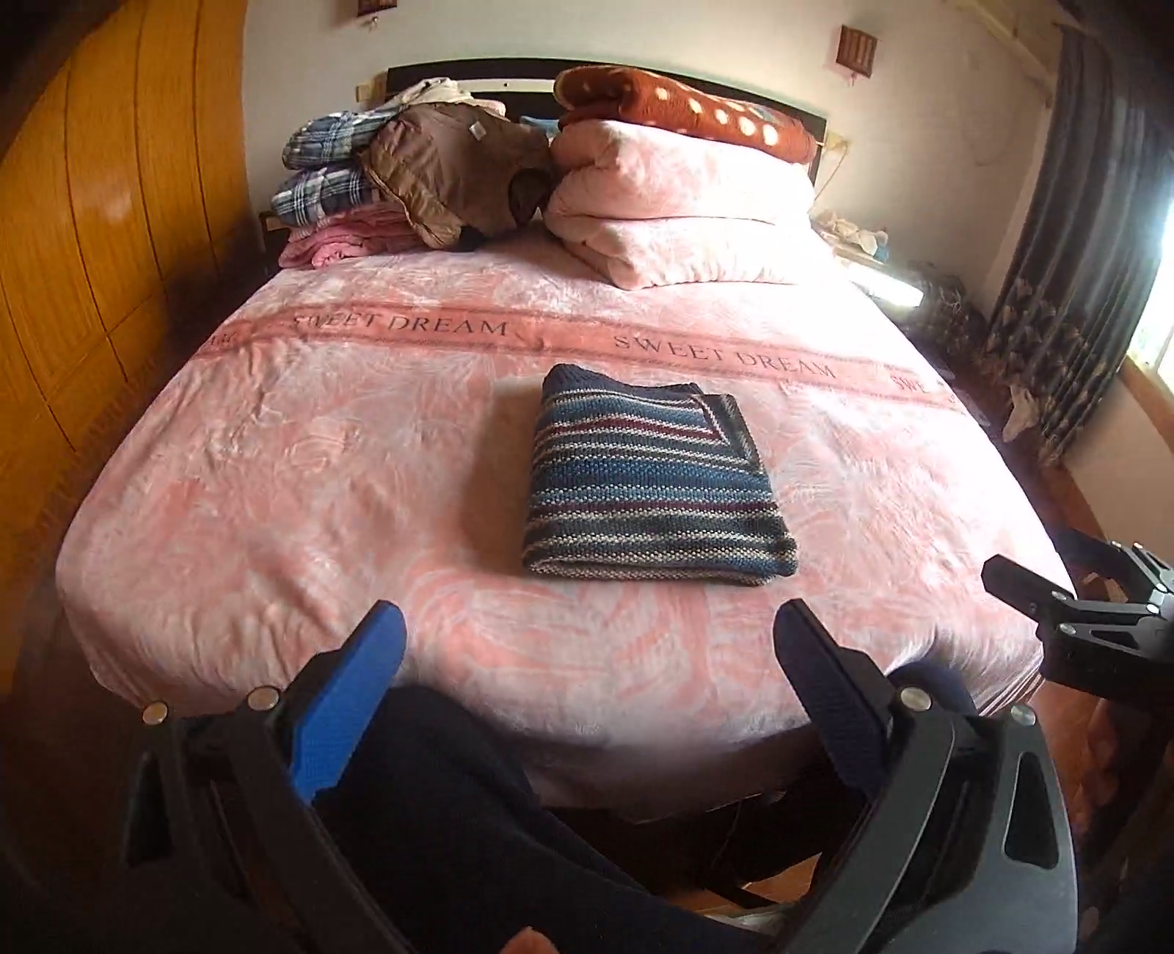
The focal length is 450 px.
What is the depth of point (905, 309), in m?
1.683
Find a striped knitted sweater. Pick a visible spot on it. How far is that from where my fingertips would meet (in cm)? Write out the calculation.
Where the fingertips would meet: at (588, 600), depth ~ 13.1 cm
Striped knitted sweater: at (654, 476), depth ~ 41.8 cm
Forward = object depth - fingertip depth = 41.8 - 13.1 = 28.7 cm
Right of the fingertips ~ 6.0 cm
Down from the fingertips ~ -4.0 cm
Distance = sqrt(forward**2 + right**2 + down**2) = sqrt(28.7**2 + 6.0**2 + (-4.0)**2) = 29.6 cm
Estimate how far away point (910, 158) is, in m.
1.420
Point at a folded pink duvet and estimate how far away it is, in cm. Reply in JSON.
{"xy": [682, 207], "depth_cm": 77.2}
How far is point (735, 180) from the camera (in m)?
0.750
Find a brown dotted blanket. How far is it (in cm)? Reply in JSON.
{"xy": [683, 110], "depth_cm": 64.2}
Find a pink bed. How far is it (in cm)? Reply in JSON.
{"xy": [293, 470], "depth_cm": 45.2}
